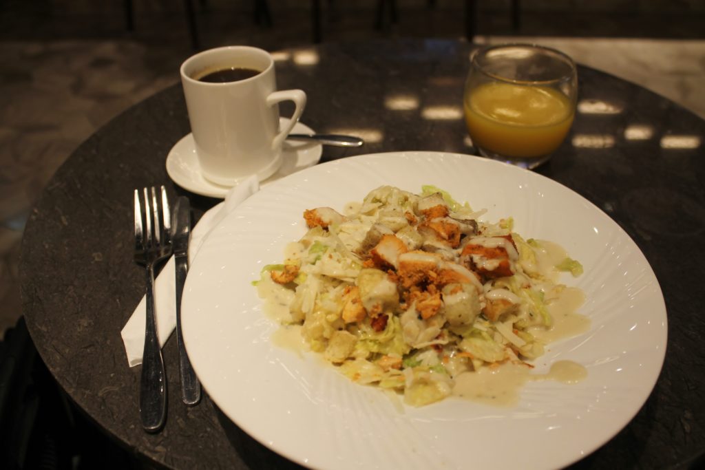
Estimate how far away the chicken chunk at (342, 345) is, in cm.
40.2
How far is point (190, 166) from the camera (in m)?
0.603
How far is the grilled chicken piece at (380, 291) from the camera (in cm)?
41.0
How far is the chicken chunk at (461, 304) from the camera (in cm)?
39.9
